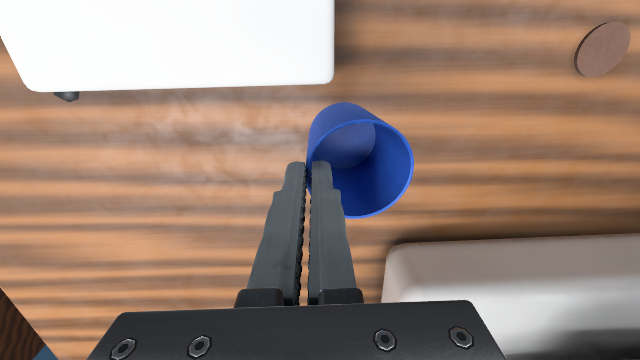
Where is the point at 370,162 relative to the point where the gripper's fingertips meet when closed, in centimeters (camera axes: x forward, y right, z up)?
(5.5, 4.9, 1.0)

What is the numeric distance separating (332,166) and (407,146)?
0.087 meters

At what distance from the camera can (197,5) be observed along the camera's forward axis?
227 mm

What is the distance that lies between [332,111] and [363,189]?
0.063 m

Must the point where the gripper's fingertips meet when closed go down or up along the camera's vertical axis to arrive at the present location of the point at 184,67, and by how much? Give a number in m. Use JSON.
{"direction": "up", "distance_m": 0.101}

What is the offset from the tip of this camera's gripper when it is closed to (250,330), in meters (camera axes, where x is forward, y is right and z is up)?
(-0.113, -0.008, -0.036)

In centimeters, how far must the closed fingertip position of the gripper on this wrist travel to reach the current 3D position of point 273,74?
13.5

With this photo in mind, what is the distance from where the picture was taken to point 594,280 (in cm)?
32.9

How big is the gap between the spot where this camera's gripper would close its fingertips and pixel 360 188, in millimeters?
54

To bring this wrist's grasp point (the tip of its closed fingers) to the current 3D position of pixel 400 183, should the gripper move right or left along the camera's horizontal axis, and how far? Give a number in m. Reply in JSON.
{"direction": "right", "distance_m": 0.060}

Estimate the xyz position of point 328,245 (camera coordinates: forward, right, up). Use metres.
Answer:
(0.093, 0.003, -0.023)

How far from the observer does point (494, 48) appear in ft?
0.974

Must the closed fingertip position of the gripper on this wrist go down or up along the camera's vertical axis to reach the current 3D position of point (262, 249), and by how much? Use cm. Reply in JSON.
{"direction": "down", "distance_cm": 2.9}

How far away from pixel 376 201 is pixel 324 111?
0.080 meters

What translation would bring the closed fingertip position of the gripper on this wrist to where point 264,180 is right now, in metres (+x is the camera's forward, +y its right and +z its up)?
(0.193, -0.069, -0.005)

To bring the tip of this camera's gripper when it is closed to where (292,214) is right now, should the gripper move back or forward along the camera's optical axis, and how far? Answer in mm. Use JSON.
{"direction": "back", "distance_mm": 56}

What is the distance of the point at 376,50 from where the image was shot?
0.963 feet

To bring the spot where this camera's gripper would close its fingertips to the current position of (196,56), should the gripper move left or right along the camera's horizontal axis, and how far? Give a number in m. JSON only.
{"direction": "left", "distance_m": 0.107}

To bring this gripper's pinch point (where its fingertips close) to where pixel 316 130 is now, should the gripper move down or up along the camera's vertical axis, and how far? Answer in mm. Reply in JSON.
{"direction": "up", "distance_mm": 29}

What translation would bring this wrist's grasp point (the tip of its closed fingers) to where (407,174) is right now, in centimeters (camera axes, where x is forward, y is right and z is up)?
(0.2, 6.3, -0.1)
